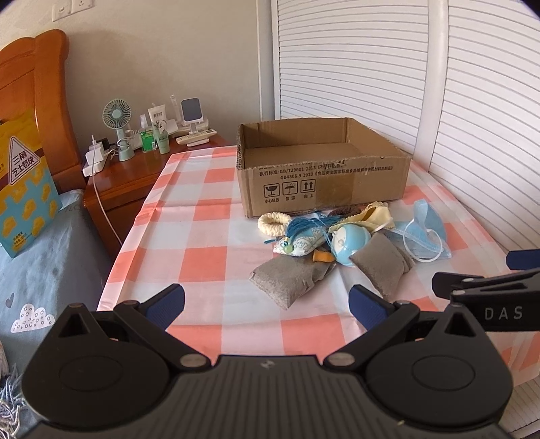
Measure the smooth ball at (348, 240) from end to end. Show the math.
True size: about 4.5 cm
Endpoints: (336, 261), (358, 225)
Apparent size = sqrt((358 - 336)^2 + (261 - 225)^2) = 42 px
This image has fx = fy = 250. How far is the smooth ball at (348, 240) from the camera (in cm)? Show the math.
Depth = focal length * true size / apparent size = 250 * 4.5 / 42 = 26.8 cm
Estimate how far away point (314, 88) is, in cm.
80.9
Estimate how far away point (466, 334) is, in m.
0.064
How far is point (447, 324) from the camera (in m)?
0.066
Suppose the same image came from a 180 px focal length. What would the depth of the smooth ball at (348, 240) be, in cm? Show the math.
Depth = focal length * true size / apparent size = 180 * 4.5 / 42 = 19.3 cm
